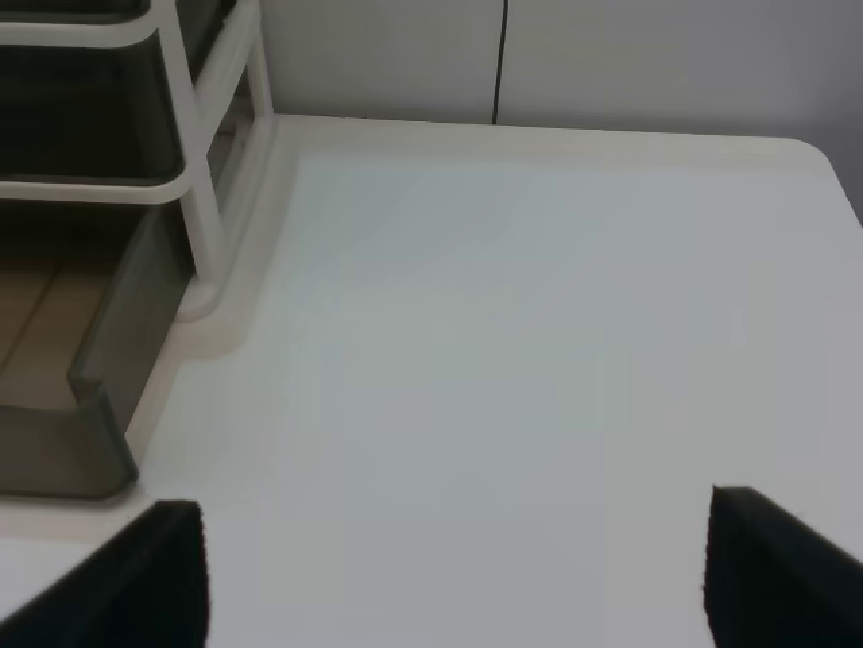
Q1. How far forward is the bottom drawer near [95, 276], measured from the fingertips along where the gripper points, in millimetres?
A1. 352 mm

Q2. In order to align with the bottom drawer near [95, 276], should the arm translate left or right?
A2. Left

